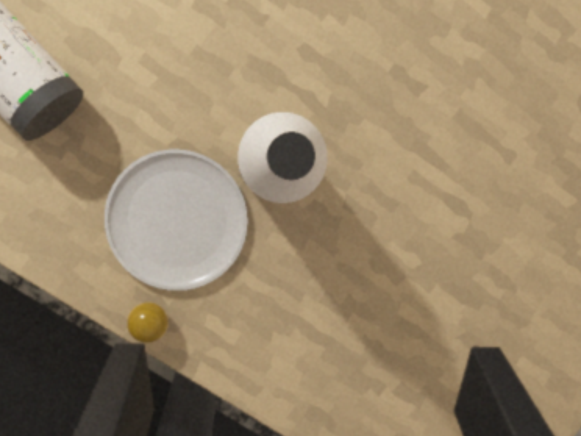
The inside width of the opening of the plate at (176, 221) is 13.3 centimetres.
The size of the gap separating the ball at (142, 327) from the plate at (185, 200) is 1.6 centimetres.
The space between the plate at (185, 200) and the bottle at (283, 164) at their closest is 0.8 centimetres.
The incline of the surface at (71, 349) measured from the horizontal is 90°.
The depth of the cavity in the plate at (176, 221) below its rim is 0.8 centimetres.
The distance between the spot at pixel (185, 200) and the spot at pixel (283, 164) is 22.0 centimetres.
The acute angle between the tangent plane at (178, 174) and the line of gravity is 86°.
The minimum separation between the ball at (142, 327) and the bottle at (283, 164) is 14.9 centimetres.
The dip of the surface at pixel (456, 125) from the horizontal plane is 0°.
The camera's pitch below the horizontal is 82°.
